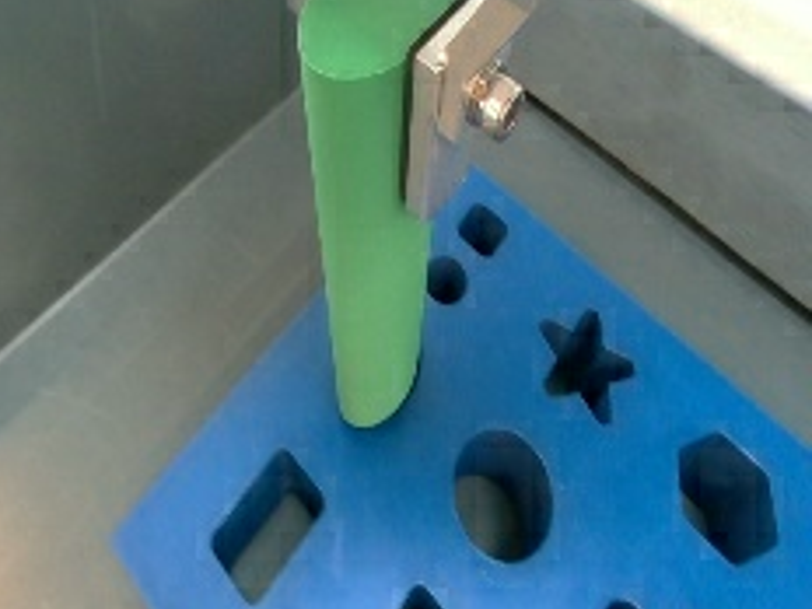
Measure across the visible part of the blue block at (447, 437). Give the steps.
Physical size ≈ 26.5 cm
Endpoints: (197, 437), (789, 437)
Size in the image = 789 − 197 = 592 px
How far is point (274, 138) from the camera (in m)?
0.386
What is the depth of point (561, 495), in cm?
23.2
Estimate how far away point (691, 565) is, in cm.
22.1
